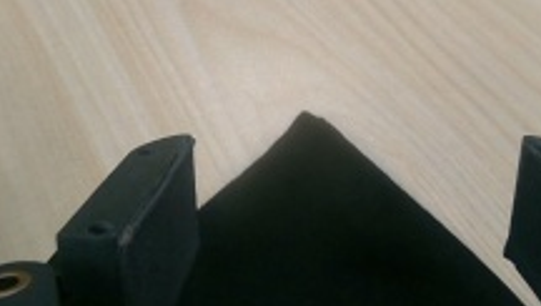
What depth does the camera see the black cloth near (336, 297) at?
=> It's 14.1 cm away.
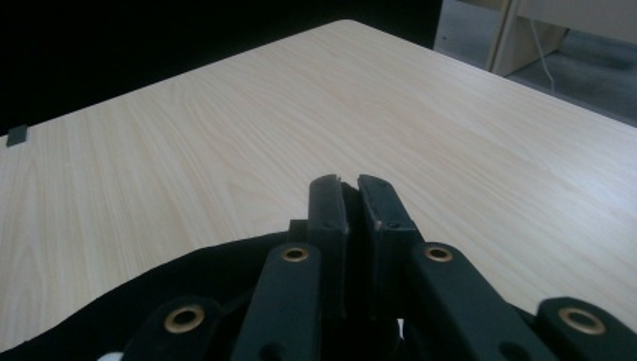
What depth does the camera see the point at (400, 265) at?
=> It's 8.1 cm away.
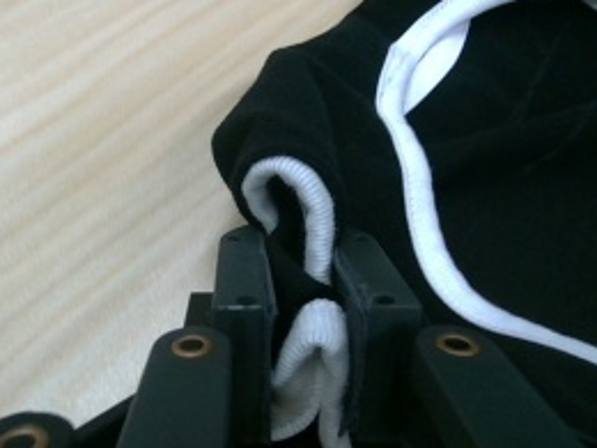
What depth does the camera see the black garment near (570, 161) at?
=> It's 16.6 cm away.
